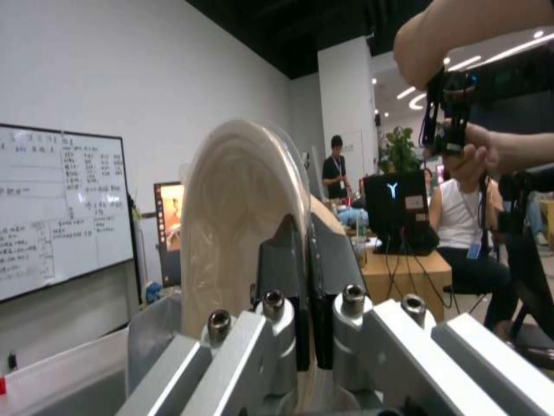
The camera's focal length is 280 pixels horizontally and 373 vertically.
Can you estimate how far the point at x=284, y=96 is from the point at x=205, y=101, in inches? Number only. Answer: 110.4
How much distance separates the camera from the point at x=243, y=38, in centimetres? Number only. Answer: 492.5
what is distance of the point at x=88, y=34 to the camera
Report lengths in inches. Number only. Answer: 100.4
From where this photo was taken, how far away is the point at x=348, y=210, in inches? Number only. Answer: 102.5
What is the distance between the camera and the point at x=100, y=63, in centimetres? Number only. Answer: 262.9
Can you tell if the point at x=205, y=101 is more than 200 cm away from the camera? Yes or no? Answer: Yes.
